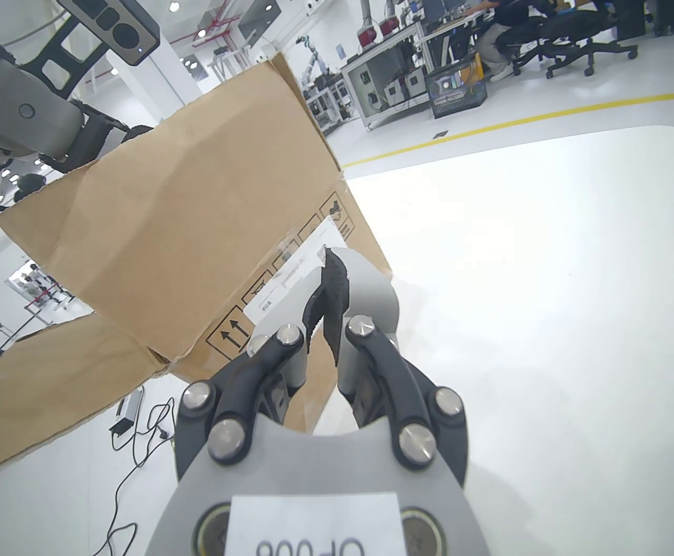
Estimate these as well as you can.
**Question:** please estimate depth for the surface at x=229, y=375
**Answer:** about 0.076 m

**Question:** Looking at this photo, what's the depth of the surface at x=91, y=261?
**Answer:** about 0.139 m

**Question:** From the camera's point of view, which is nearer: the surface at x=416, y=357 or the surface at x=296, y=536?
**Answer:** the surface at x=296, y=536

